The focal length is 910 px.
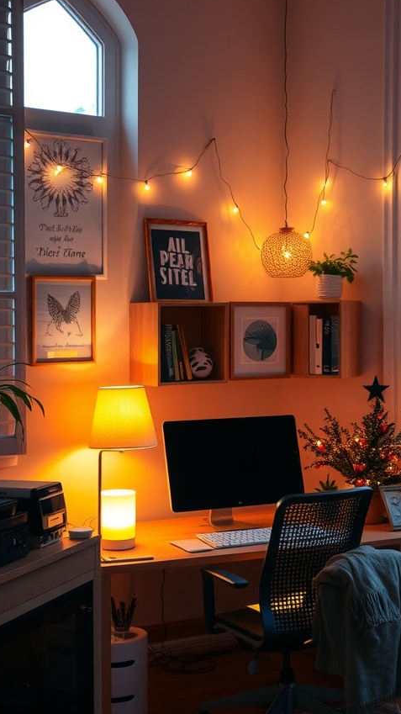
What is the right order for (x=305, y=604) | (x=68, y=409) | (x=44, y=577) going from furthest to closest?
(x=68, y=409) > (x=305, y=604) > (x=44, y=577)

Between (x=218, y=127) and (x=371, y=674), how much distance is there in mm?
2453

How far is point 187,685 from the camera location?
374cm

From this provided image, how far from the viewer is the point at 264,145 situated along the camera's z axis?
4.34m

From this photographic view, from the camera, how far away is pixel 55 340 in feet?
12.2

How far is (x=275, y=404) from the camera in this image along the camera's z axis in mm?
4419

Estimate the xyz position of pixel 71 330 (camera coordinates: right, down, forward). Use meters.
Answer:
(-0.54, -0.11, 3.77)

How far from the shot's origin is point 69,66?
152 inches

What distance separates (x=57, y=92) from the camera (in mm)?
3814

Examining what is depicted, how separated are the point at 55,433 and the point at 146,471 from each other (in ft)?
1.64

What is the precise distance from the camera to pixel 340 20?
13.7ft

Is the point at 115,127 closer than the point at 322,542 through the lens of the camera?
No

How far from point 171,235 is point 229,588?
1671 mm

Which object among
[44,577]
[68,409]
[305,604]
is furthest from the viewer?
[68,409]

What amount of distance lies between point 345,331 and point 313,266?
0.33m

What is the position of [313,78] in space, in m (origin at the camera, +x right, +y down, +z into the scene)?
(0.53, -1.31, 4.27)

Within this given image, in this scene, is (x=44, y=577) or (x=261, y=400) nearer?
(x=44, y=577)

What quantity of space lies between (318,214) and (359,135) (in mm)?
405

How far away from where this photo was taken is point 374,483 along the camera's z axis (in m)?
3.76

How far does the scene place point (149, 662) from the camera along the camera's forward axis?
3971 mm

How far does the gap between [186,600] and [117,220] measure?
1749mm

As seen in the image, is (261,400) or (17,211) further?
(261,400)

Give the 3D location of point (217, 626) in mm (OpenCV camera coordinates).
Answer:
(62, 995, 3358)
